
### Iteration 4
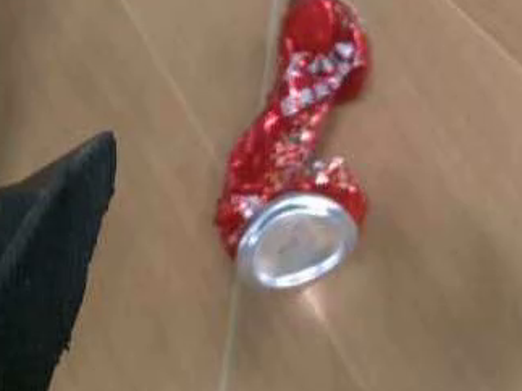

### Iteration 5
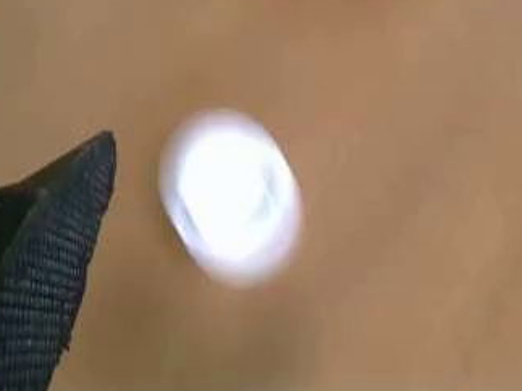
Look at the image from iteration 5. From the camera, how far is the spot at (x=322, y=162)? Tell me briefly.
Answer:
Maybe 41.5 cm.
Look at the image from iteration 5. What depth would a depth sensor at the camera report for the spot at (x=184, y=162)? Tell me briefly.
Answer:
Close to 38.6 cm.
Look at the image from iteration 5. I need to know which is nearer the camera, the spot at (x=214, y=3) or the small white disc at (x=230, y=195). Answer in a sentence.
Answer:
The small white disc at (x=230, y=195) is in front.
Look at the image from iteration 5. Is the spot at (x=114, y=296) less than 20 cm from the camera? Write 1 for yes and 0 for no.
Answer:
0
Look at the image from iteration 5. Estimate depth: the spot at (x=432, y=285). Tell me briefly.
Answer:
39.2 cm.
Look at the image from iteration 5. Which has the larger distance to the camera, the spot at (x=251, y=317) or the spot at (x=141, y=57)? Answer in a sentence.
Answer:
That would be the spot at (x=141, y=57).
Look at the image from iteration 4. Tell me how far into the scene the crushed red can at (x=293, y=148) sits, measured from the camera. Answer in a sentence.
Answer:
It's 24.6 cm away.
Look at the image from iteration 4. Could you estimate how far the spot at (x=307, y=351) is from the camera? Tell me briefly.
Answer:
Depth: 26.3 cm.
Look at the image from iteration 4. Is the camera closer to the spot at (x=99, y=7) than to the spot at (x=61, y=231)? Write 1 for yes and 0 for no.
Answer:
0
